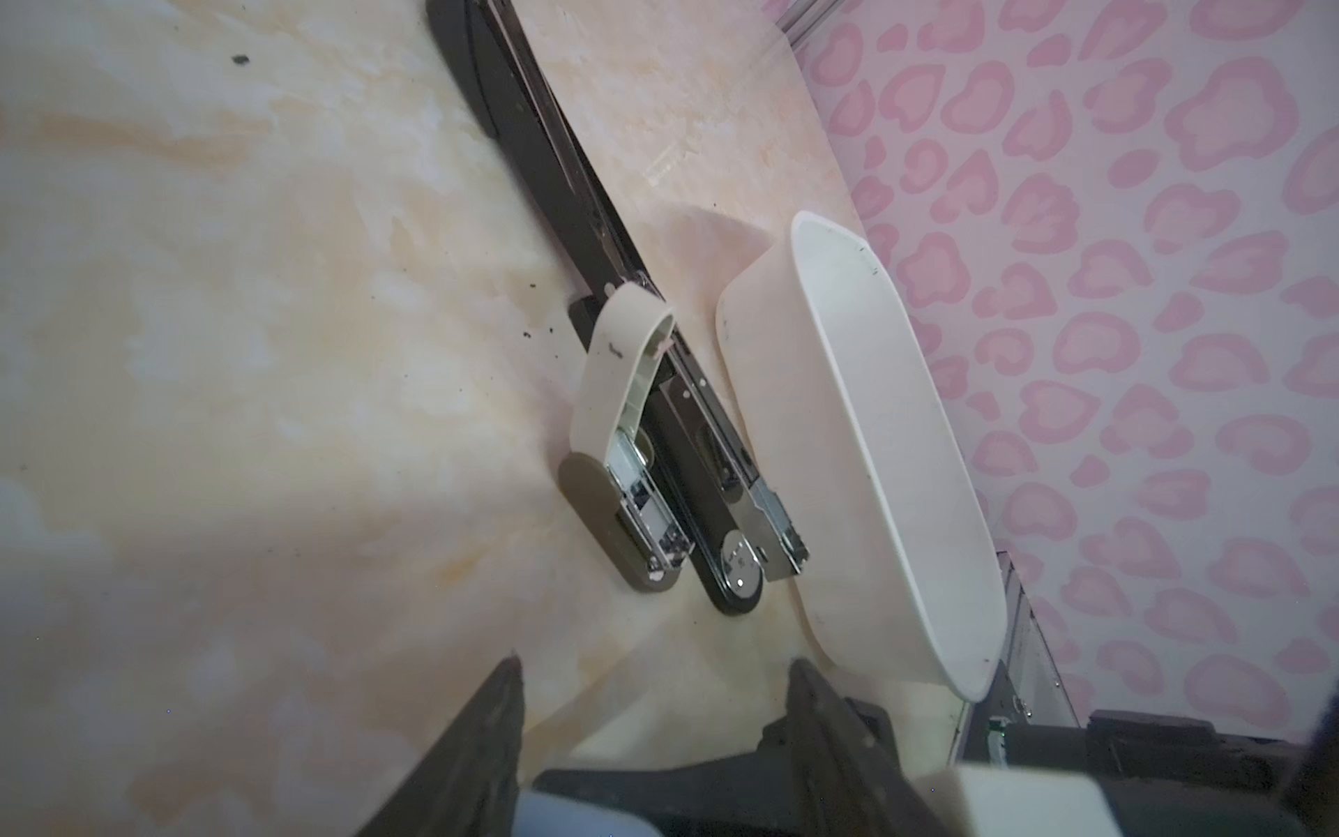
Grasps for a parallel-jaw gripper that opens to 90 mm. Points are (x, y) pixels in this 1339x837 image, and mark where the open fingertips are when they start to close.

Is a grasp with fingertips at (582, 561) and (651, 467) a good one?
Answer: Yes

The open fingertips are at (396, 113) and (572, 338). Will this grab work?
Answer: No

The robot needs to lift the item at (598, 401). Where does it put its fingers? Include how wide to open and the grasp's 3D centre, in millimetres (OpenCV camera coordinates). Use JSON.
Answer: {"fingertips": [[527, 319], [694, 493]], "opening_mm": 77, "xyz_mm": [-11, -1, 149]}

